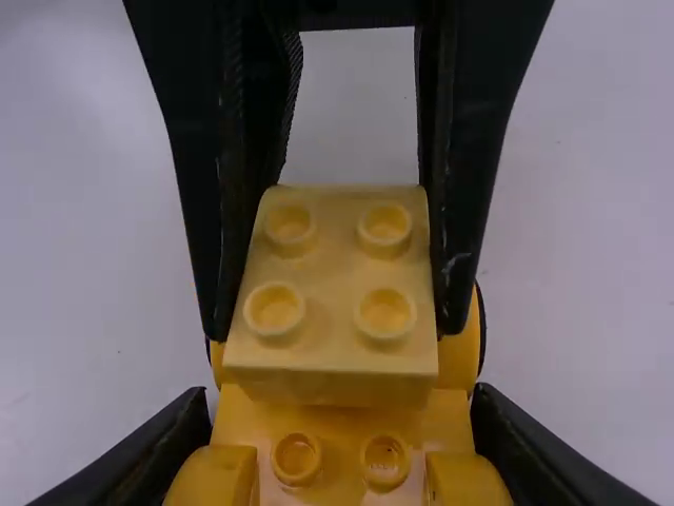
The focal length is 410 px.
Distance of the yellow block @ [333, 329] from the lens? about 6.6 centimetres
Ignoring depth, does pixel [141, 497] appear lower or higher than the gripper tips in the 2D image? lower
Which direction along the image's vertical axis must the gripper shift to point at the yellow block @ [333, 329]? up
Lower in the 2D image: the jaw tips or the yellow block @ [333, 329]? the jaw tips
